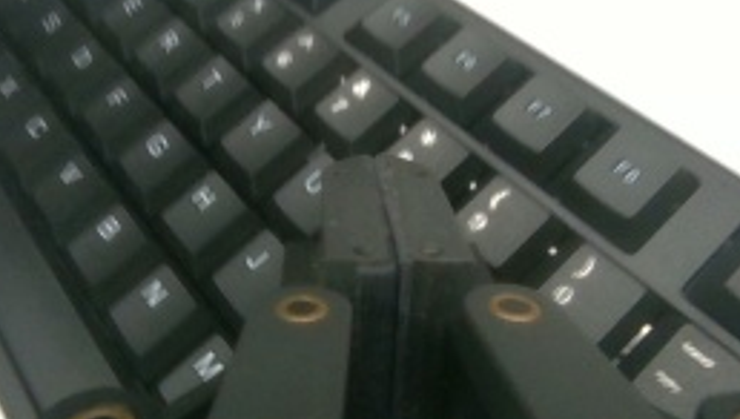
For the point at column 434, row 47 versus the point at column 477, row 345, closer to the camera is the point at column 477, row 345.
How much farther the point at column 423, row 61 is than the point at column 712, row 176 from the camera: 2.1cm.
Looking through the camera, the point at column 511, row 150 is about 12.1cm away.
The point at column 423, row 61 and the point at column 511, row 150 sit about 2.9cm from each other.
